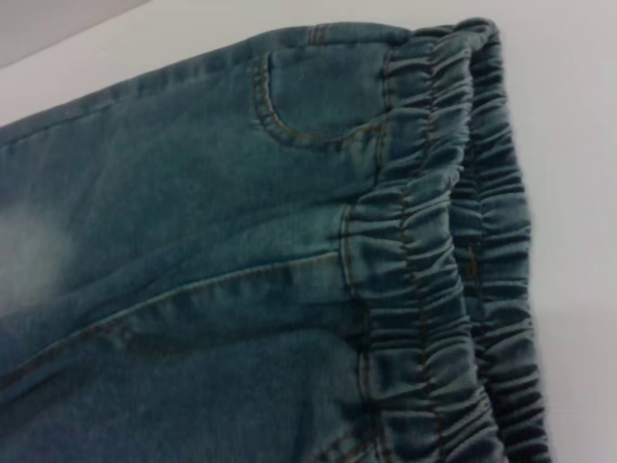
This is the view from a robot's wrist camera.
Input: Please determine how far apart the spot at [206, 106] and the spot at [549, 295] are. In centimeters, please. Leave out the unit.
Output: 21.9
Input: Tell me if the spot at [206, 106] is farther away than the spot at [549, 295]. Write 1 for yes and 0 for no.
Output: 1
Input: How far is the spot at [306, 42] from me, looking through this camera in centimeters? Leave out the unit.
Output: 32.2
